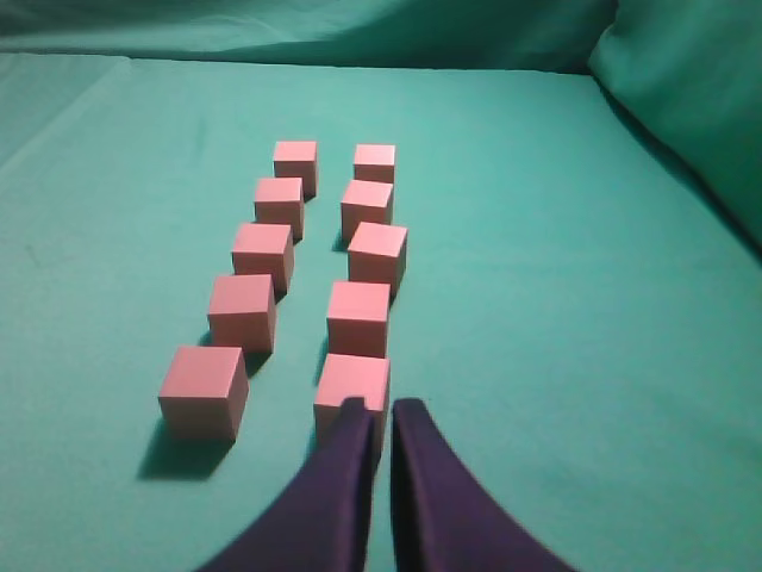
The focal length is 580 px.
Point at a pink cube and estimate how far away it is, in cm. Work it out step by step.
Position in the image: (205, 390)
Edges: (202, 439), (205, 347)
Size in pixels = √((205 − 202)² + (439 − 347)²) = 92 px
Real size ≈ 3.9 cm
Distance = focal length × real size ÷ size in pixels = 580 × 3.9 ÷ 92 = 24.6 cm
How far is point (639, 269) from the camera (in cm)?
37.0
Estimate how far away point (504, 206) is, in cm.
42.5
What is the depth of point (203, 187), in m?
0.426
